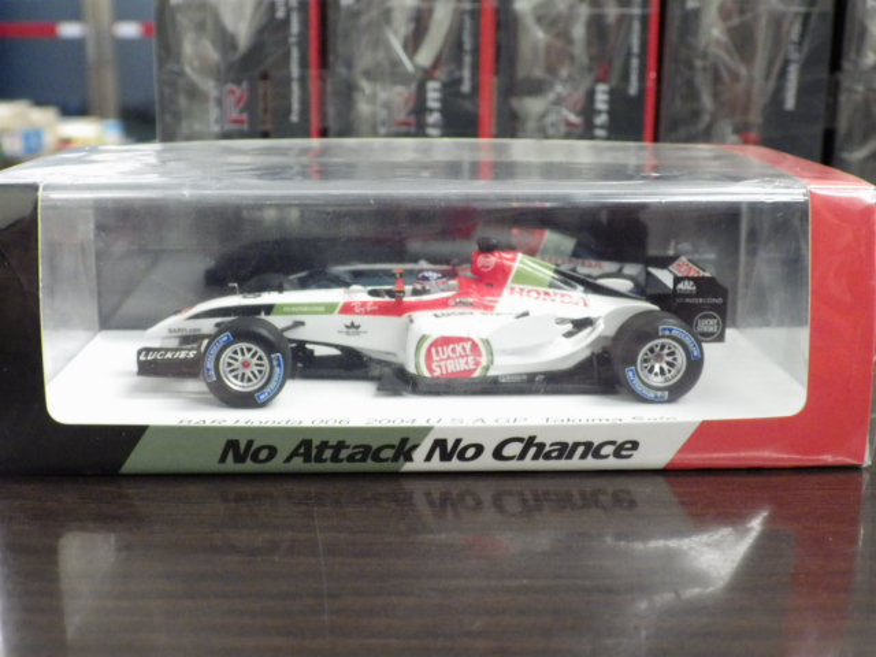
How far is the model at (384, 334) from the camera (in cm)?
23.4
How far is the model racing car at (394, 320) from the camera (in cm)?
23.4
